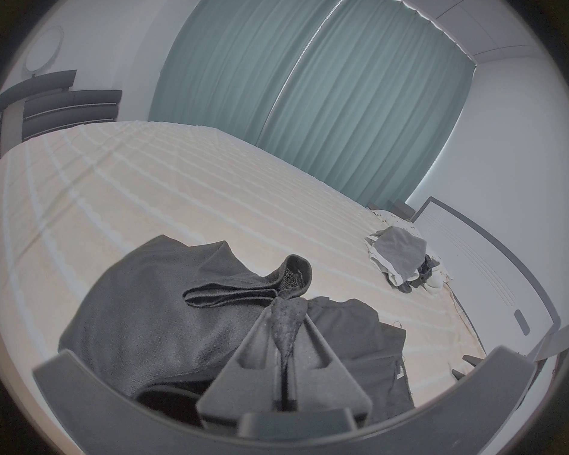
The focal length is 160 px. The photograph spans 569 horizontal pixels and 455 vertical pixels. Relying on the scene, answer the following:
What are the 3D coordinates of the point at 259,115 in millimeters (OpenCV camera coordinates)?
(-246, -1108, 1337)

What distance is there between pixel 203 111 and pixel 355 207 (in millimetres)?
1825

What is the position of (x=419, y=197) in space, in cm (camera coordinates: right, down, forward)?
(139.5, -31.5, 129.0)

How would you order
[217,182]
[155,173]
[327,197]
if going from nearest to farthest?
[155,173]
[217,182]
[327,197]

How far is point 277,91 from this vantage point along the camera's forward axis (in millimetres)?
1196

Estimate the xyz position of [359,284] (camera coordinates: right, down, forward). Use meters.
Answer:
(0.164, 0.124, 0.312)

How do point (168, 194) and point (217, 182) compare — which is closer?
point (168, 194)

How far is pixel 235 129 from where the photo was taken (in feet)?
4.69

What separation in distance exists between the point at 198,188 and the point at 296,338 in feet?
1.14

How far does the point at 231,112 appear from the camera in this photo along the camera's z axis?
1344 millimetres

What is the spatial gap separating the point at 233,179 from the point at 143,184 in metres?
0.25

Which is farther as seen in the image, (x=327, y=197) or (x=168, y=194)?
(x=327, y=197)

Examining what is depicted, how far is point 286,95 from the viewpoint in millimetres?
1212

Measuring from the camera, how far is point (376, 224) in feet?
3.04

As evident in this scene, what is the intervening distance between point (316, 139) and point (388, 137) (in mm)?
731

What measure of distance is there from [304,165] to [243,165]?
3.498ft

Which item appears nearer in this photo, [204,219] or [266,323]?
[266,323]

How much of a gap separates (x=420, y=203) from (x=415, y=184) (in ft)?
0.96

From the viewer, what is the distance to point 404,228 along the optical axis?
95.9 centimetres

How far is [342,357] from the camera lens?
14.3 centimetres

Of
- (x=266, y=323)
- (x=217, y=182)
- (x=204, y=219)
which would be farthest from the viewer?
(x=217, y=182)

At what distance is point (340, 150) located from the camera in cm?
139.2

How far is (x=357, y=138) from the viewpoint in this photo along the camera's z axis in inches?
51.51
